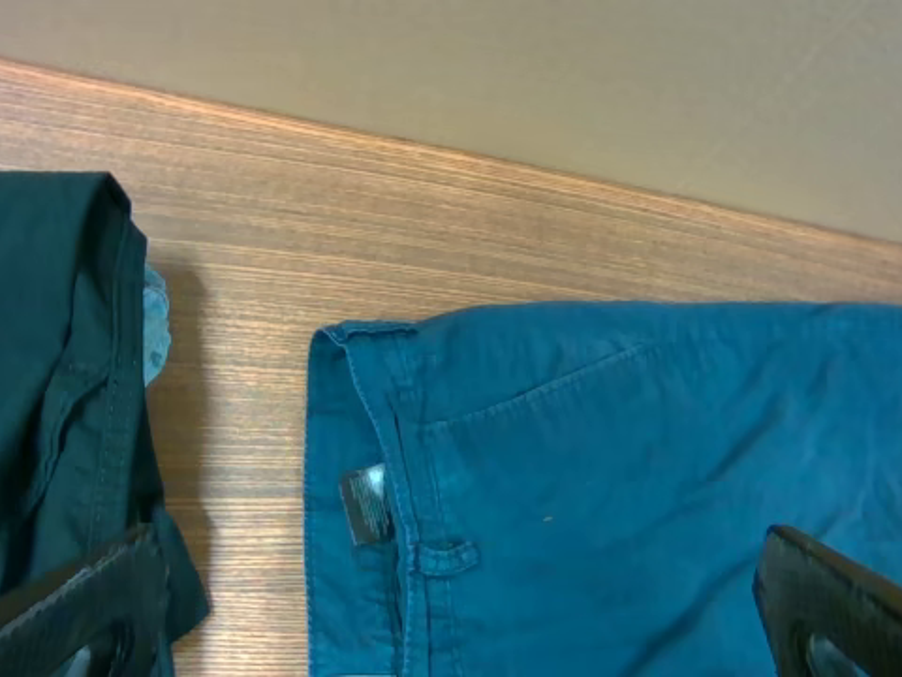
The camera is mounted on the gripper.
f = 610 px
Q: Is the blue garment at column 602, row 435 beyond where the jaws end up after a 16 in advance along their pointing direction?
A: Nope.
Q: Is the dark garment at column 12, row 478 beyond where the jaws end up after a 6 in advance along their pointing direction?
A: Nope.
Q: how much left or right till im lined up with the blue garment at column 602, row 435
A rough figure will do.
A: Right: 3 in.
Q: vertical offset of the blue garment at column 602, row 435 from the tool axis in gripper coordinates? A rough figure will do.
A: Down: 5 in.
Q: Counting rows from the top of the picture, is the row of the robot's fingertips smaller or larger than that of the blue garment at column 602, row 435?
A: Larger.
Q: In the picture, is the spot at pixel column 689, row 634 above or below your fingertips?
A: Below.
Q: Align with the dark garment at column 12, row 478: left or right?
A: Left.
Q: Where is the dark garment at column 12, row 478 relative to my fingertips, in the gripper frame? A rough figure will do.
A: Left: 6 in, down: 3 in and forward: 4 in.
